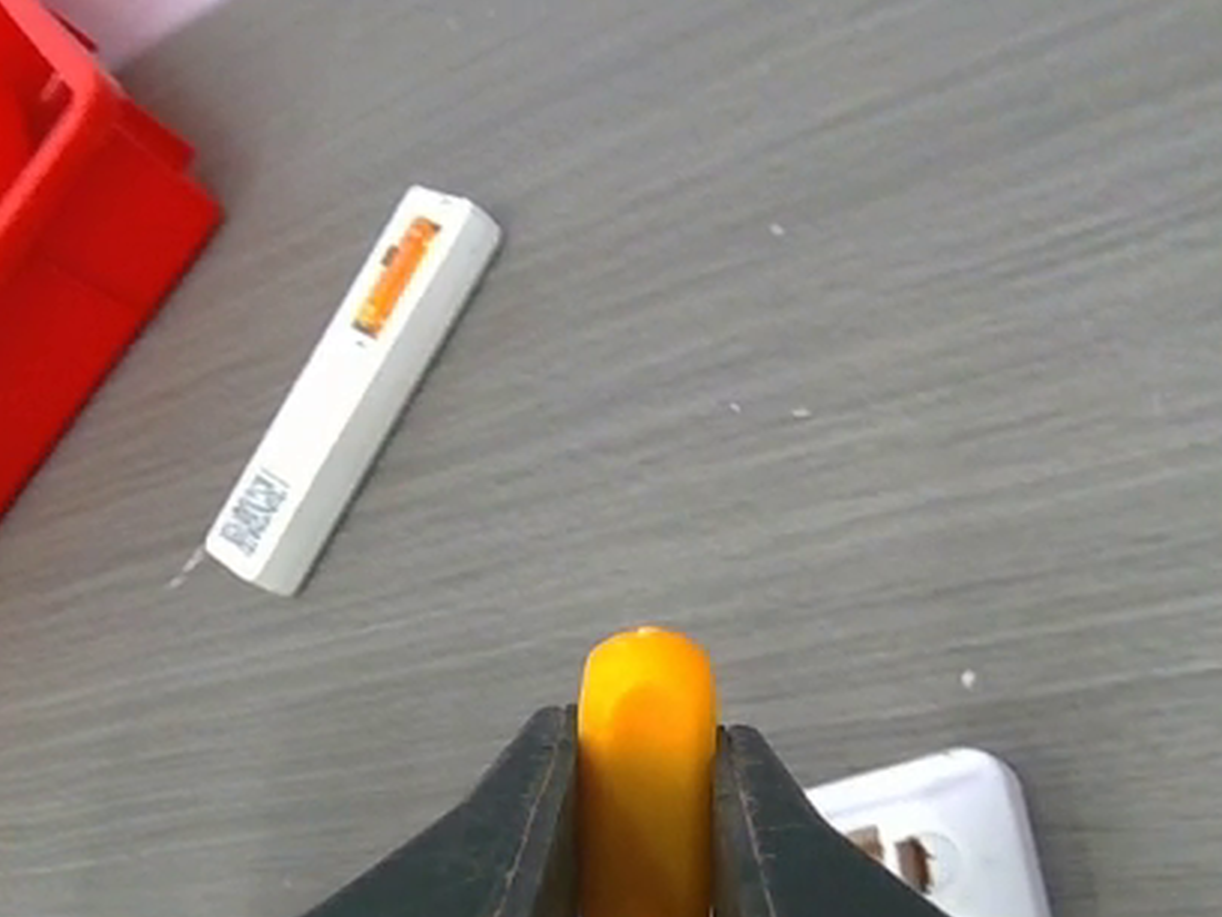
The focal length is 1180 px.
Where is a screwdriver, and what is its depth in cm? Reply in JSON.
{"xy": [645, 714], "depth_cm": 12.5}
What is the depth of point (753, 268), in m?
0.343
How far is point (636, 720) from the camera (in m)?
0.125
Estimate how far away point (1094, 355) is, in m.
0.277
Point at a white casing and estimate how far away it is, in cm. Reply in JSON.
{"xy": [351, 391], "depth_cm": 39.2}
